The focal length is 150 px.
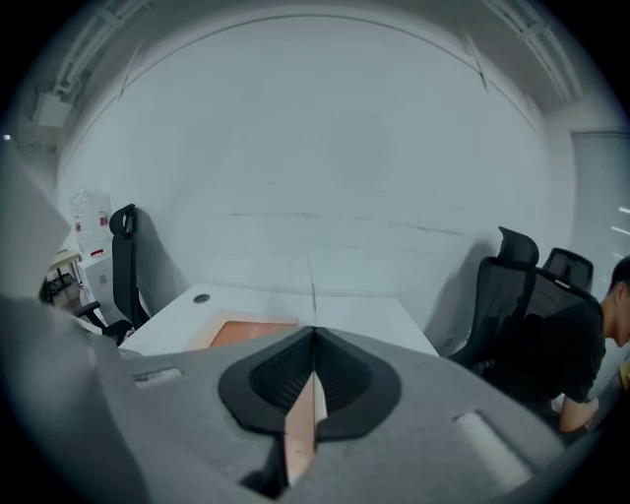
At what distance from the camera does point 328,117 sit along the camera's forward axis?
16.23 inches

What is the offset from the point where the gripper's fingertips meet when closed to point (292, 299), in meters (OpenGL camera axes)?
(-0.086, -0.137, -0.450)

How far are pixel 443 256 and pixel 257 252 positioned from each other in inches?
31.60

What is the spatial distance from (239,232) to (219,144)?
35.8cm

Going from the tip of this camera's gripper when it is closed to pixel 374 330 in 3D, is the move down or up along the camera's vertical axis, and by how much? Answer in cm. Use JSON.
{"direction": "down", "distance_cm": 20.3}

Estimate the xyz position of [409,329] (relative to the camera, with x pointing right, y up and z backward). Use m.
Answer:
(0.310, -0.264, -0.418)

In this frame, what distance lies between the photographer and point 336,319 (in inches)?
18.58

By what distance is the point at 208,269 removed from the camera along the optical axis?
574mm

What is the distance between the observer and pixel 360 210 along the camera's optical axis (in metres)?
0.51

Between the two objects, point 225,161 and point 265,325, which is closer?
point 265,325

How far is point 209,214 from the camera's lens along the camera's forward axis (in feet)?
1.66

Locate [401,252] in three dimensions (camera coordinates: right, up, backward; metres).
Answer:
(0.339, -0.006, -0.548)

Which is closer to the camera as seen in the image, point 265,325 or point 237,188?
point 265,325

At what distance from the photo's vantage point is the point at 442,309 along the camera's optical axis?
63.2 cm

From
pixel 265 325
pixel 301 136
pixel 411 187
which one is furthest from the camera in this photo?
pixel 411 187

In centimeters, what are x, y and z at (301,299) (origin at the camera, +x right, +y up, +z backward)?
(-5.8, -19.1, -56.1)

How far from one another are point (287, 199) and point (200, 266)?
0.50m

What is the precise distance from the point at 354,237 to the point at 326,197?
0.18m

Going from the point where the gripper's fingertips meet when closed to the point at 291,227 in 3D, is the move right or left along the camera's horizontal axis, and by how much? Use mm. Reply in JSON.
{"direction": "left", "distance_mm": 82}

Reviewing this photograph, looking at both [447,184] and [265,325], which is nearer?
[265,325]

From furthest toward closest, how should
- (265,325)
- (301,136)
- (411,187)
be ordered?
(411,187) → (301,136) → (265,325)

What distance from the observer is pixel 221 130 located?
415 millimetres

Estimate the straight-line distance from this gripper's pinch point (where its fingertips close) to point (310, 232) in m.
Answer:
0.44

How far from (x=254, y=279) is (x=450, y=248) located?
87.6 cm

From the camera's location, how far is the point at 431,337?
0.69 metres

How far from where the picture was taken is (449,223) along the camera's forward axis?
1.674 feet

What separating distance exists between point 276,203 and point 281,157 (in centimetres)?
16.0
